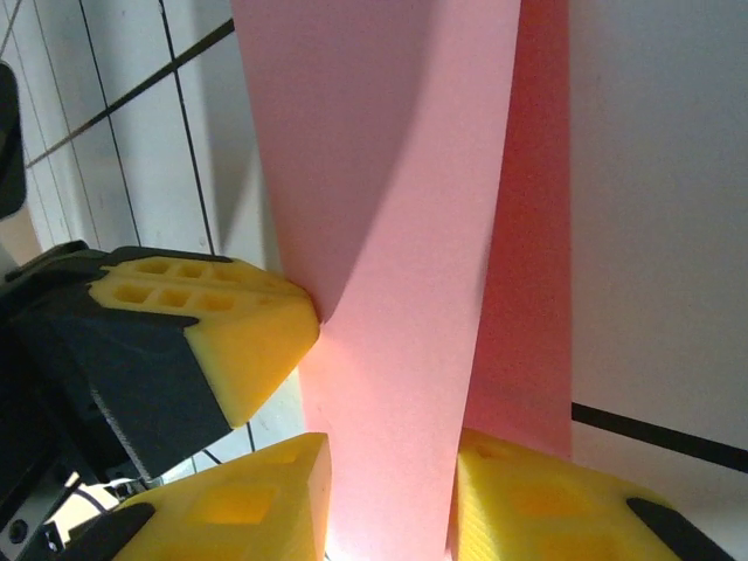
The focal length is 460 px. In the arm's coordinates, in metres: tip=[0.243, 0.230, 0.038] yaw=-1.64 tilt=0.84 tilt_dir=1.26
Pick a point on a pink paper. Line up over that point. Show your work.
Pink paper: pixel (380, 98)
Spot straight below the gripper: (467, 405)
Error right in the image ≈ -0.025 m
Error up in the image ≈ 0.071 m
Image right, in the arm's axes = (cos(yaw), sin(yaw)) = (cos(-1.64), sin(-1.64)) = (-0.069, -0.998)
Image up, in the arm's axes = (-sin(yaw), cos(yaw)) = (0.998, -0.069)
Move = error right * image right + error up * image up = -0.025 * (-0.069, -0.998) + 0.071 * (0.998, -0.069) = (0.073, 0.020) m
Target = tip + move = (0.243, 0.230) + (0.073, 0.020) = (0.316, 0.250) m
Length of the move = sqrt(0.073^2 + 0.020^2) = 0.076 m
Lined up to begin with (within 0.02 m)? 0.076 >= 0.02, so no
